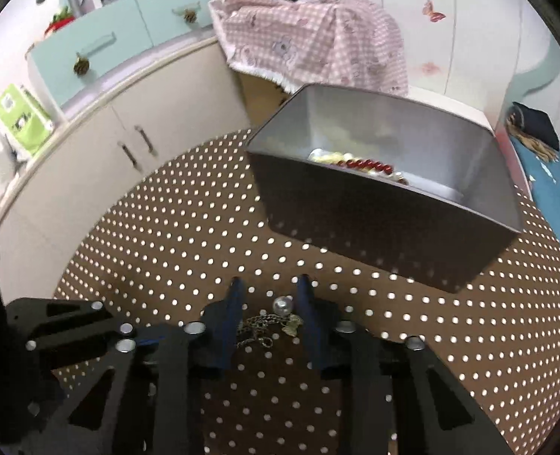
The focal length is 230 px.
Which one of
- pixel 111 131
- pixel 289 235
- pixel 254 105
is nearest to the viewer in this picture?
pixel 289 235

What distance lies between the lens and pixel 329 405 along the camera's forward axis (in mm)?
91

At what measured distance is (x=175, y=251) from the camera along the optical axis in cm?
16.1

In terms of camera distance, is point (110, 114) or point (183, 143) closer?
point (110, 114)

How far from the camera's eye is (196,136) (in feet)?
2.443

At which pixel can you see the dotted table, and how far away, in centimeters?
[160,242], 16.8 centimeters

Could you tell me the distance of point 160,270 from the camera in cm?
15.4

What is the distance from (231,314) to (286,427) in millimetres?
72

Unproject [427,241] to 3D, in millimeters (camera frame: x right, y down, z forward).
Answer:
(70, 7, 94)

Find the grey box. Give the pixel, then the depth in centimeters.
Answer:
[385,220], 9.8 centimeters

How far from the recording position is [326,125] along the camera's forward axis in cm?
17.2

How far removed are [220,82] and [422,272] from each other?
885 mm

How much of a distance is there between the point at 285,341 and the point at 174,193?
6.39 inches

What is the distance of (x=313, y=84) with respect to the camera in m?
0.146

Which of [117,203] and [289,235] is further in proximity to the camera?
[117,203]

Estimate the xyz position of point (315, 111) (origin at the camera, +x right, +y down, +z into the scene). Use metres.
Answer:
(0.028, -0.090, 0.163)

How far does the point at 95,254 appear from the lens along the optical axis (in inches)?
6.82

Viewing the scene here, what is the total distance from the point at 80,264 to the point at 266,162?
8.58 inches

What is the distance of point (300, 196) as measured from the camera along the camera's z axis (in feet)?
0.381
